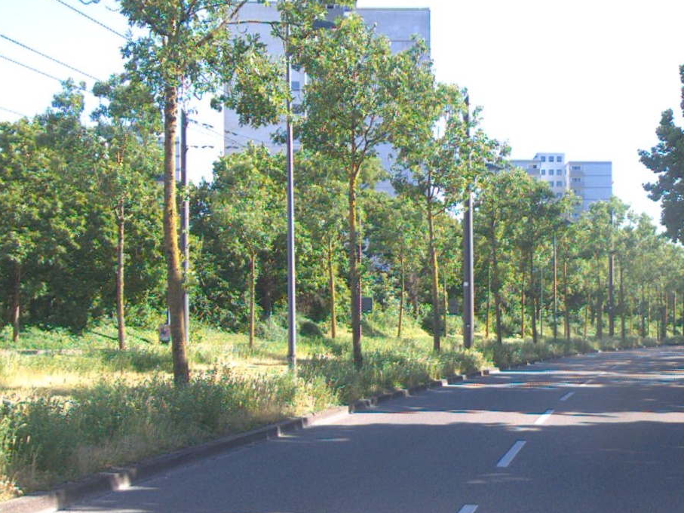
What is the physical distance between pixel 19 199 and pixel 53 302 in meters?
11.0

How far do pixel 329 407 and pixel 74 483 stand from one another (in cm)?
937

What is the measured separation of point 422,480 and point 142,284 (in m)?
56.1

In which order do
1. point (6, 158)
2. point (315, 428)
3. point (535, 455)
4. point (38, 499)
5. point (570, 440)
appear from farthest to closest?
point (6, 158) > point (315, 428) > point (570, 440) > point (535, 455) > point (38, 499)

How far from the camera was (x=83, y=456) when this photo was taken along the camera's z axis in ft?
36.8

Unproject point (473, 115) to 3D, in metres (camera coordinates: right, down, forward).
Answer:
(3.79, -3.88, 35.03)

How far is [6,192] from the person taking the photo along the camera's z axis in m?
59.4

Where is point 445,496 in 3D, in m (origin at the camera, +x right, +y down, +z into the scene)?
(0.92, 2.06, 10.82)

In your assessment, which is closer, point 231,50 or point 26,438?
point 26,438

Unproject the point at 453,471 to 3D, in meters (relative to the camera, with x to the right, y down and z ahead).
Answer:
(1.16, 2.15, 12.64)

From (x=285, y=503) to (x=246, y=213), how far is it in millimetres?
36757

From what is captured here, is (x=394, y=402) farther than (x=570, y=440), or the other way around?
(x=394, y=402)

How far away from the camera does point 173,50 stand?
15.3 m

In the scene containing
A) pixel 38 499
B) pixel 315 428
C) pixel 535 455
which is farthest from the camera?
pixel 315 428

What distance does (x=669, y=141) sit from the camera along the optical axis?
4606 centimetres

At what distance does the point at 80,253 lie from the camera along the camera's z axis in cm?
7006

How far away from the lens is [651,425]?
18661 millimetres

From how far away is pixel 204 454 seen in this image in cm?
1345

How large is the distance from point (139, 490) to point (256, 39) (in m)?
8.54

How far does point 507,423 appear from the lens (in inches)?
734

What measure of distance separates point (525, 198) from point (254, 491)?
114 feet

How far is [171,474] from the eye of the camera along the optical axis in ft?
40.6

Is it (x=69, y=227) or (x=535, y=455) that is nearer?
(x=535, y=455)
